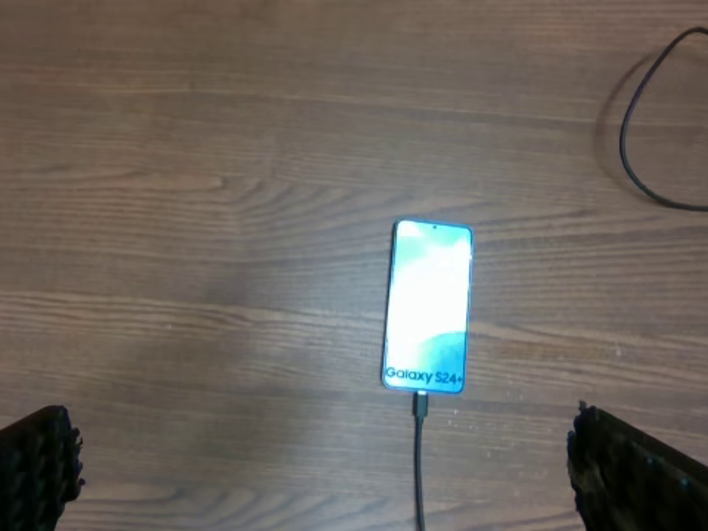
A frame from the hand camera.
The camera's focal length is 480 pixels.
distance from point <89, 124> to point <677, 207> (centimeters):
59
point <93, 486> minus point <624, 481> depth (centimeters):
32
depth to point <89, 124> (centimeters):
44
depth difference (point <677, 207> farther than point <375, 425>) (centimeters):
7
